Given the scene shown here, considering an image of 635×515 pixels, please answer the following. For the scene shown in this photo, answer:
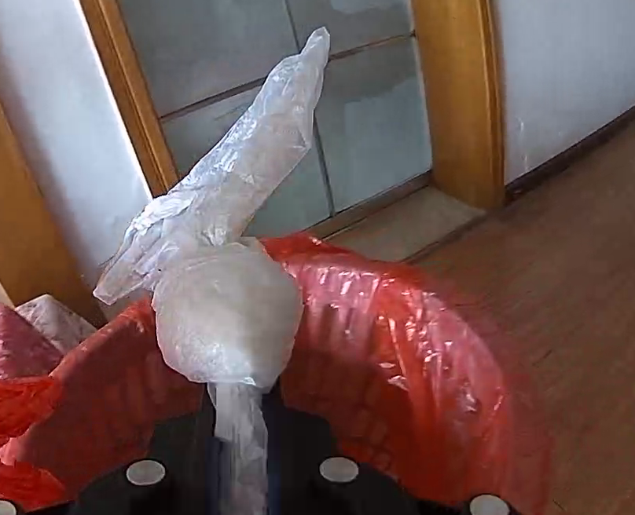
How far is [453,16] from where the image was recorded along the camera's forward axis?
49.07 inches

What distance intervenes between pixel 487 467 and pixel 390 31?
143.4 centimetres

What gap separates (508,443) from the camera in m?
0.19

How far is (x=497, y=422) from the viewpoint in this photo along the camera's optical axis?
0.21m

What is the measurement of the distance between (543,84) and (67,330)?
1.55 metres

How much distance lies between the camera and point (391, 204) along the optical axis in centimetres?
168.2

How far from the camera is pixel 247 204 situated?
0.13m

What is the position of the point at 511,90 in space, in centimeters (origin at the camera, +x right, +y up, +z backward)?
(61.3, 50.5, -135.6)

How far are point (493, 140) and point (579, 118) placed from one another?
0.58m

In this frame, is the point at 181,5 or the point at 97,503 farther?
the point at 181,5

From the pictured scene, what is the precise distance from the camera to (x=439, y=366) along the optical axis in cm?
27.1

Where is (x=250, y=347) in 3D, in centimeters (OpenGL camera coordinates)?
(-1.4, -2.0, -10.4)

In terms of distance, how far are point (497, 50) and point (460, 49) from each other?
112mm

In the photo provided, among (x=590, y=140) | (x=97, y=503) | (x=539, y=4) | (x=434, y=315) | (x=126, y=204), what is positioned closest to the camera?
(x=97, y=503)

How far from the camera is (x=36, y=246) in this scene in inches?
32.03

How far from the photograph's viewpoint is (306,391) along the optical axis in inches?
14.89

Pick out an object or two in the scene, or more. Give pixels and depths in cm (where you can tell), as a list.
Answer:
- clear plastic bag (224, 326)
- bin (409, 342): 28.9 cm

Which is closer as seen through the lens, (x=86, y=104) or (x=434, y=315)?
(x=434, y=315)
